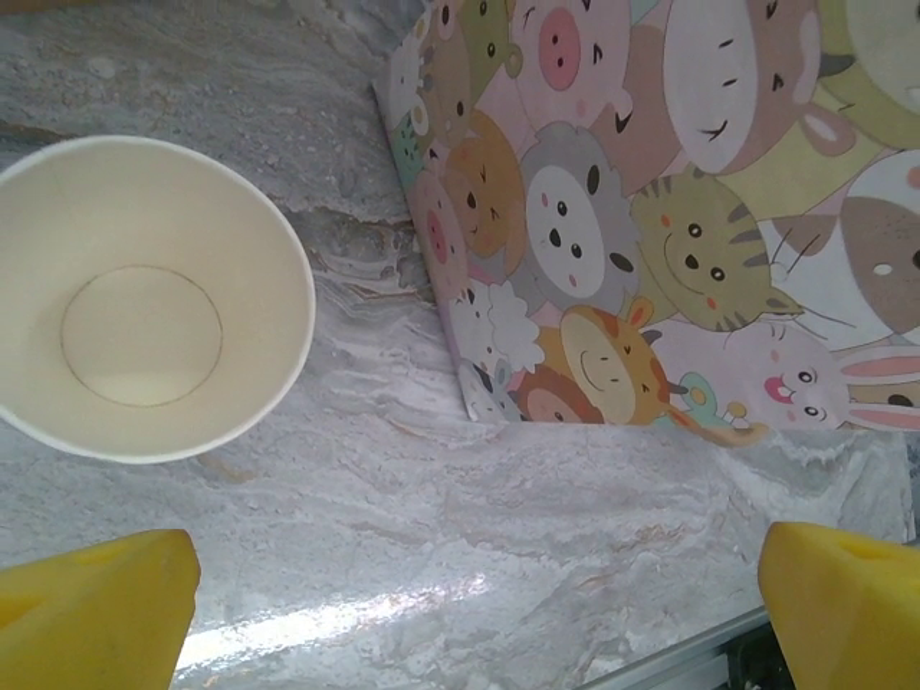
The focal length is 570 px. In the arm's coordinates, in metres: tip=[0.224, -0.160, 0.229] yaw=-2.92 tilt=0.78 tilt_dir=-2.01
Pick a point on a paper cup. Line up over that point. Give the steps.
Paper cup: pixel (158, 298)
Where the gripper would land: (248, 468)
Gap right in the image ≈ -0.045 m
Gap up in the image ≈ 0.076 m
Image right, in the arm's axes = (cos(yaw), sin(yaw)) = (cos(-2.92), sin(-2.92)) = (-0.976, -0.220)
Image up, in the arm's axes = (-sin(yaw), cos(yaw)) = (0.220, -0.976)
Move = gap right × image right + gap up × image up = -0.045 × (-0.976, -0.220) + 0.076 × (0.220, -0.976) = (0.061, -0.064) m
Target = tip + move = (0.224, -0.160) + (0.061, -0.064) = (0.285, -0.224) m
Length of the move = √(0.061² + (-0.064)²) = 0.088 m
Lined up before the move (within 0.02 m)? 0.088 ≥ 0.02, so no
